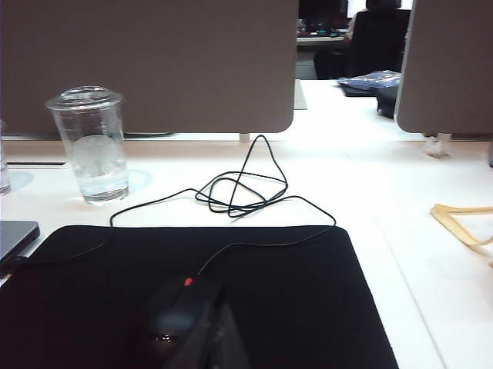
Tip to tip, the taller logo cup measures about 16.5 centimetres.
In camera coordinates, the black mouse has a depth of 26.5 centimetres.
